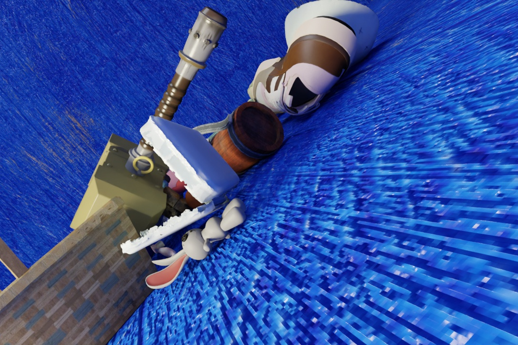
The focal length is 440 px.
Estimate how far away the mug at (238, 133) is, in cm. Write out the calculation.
Opposite edges: (216, 150), (275, 113)
Physical span parallel to the image plane: about 10.1 cm
Apparent span = sqrt((275 - 216)^2 + (150 - 113)^2) = 70 px
Distance from the camera = focal length * physical span / apparent span = 440 * 10.1 / 70 = 63.5 cm
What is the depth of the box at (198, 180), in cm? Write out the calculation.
Opposite edges: (151, 115), (151, 244)
Physical span parallel to the image plane: about 13.7 cm
Apparent span = 244 - 115 = 129 px
Distance from the camera = focal length * physical span / apparent span = 440 * 13.7 / 129 = 46.7 cm
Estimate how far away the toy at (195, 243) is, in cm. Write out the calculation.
Opposite edges: (145, 282), (245, 207)
Physical span parallel to the image plane: about 11.3 cm
Apparent span = sqrt((245 - 145)^2 + (282 - 207)^2) = 125 px
Distance from the camera = focal length * physical span / apparent span = 440 * 11.3 / 125 = 39.8 cm
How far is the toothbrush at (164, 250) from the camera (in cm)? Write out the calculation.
Opposite edges: (150, 245), (176, 252)
Physical span parallel to the image plane: about 3.5 cm
Apparent span = sqrt((176 - 150)^2 + (252 - 245)^2) = 27 px
Distance from the camera = focal length * physical span / apparent span = 440 * 3.5 / 27 = 57.0 cm
